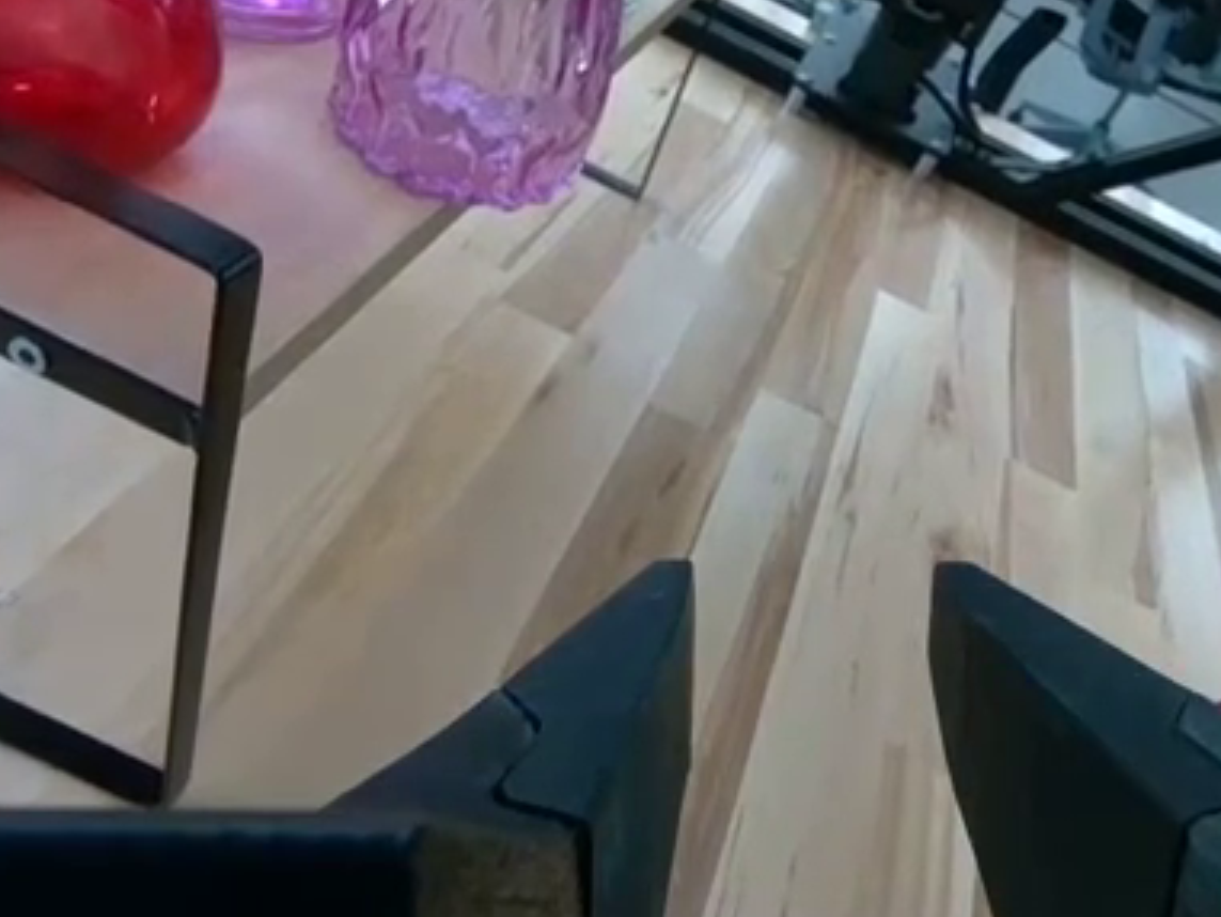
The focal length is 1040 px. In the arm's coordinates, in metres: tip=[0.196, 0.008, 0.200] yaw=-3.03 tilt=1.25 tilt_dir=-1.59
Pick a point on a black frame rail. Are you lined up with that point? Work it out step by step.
Black frame rail: at (200, 421)
Spot straight below the gripper: below the image
Offset right in the image ≈ -0.086 m
Offset up in the image ≈ 0.073 m
Image right, in the arm's axes = (cos(yaw), sin(yaw)) = (cos(-3.03), sin(-3.03)) = (-0.994, -0.111)
Image up, in the arm's axes = (-sin(yaw), cos(yaw)) = (0.111, -0.994)
Move = offset right × image right + offset up × image up = -0.086 × (-0.994, -0.111) + 0.073 × (0.111, -0.994) = (0.094, -0.063) m
Target = tip + move = (0.196, 0.008) + (0.094, -0.063) = (0.290, -0.055) m
Distance to move = √(0.094² + (-0.063)²) = 0.113 m
Lined up (within 0.02 m)? 0.113 ≥ 0.02, so no
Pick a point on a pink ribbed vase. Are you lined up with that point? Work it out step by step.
Pink ribbed vase: at (479, 33)
Spot straight below the gripper: below the image
Offset right in the image ≈ -0.067 m
Offset up in the image ≈ 0.196 m
Image right, in the arm's axes = (cos(yaw), sin(yaw)) = (cos(-3.03), sin(-3.03)) = (-0.994, -0.111)
Image up, in the arm's axes = (-sin(yaw), cos(yaw)) = (0.111, -0.994)
Move = offset right × image right + offset up × image up = -0.067 × (-0.994, -0.111) + 0.196 × (0.111, -0.994) = (0.088, -0.187) m
Target = tip + move = (0.196, 0.008) + (0.088, -0.187) = (0.284, -0.179) m
Distance to move = √(0.088² + (-0.187)²) = 0.207 m
Lined up (within 0.02 m)? 0.207 ≥ 0.02, so no
